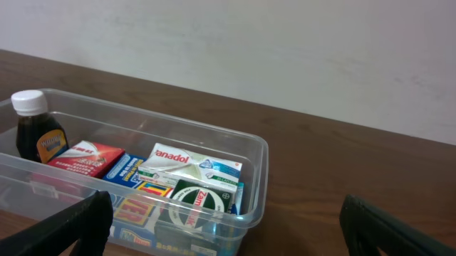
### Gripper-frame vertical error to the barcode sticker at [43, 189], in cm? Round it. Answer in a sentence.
The TCP, moving up or down in the tool frame to center on the barcode sticker at [43, 189], needs to go 8cm down.

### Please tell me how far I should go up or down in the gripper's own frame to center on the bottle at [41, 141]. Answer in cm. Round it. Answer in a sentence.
For the arm to point straight at the bottle at [41, 141], its up/down shift in the tool frame is 6cm down.

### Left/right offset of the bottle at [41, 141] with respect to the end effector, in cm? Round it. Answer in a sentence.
The side-to-side move that centers the gripper on the bottle at [41, 141] is 22cm to the left.

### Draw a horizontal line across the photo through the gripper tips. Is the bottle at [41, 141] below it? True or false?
False.

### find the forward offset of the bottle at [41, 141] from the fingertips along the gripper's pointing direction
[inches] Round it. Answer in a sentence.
In the pointing direction, the distance still to close between the jaws and the bottle at [41, 141] is 7in.

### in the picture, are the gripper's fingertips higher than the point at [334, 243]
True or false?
True.

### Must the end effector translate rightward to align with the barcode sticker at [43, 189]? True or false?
False

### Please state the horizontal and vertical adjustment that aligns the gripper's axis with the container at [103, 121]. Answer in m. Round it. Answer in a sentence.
The sideways and vertical offset from the gripper's axis to the container at [103, 121] is 0.17m to the left and 0.06m down.

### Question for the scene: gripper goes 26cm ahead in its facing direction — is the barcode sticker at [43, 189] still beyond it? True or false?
False

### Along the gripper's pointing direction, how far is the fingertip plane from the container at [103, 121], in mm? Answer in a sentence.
Only counting the approach direction, the container at [103, 121] is forward of the fingertip plane by 224mm.

